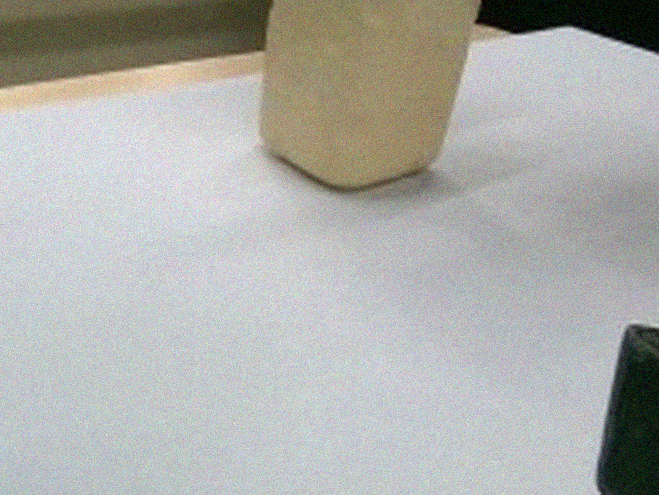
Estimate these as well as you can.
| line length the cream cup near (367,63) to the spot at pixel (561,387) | 165 millimetres |
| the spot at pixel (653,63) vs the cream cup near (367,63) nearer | the cream cup near (367,63) |
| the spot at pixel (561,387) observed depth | 282 millimetres |
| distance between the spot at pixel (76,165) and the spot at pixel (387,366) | 203 millimetres |
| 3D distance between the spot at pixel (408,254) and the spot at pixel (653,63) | 423 millimetres |
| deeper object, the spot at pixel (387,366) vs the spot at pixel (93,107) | the spot at pixel (93,107) |
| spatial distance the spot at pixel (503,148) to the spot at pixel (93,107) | 248 millimetres |
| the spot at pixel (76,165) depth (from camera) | 378 millimetres |
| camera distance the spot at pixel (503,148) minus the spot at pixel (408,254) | 126 millimetres |
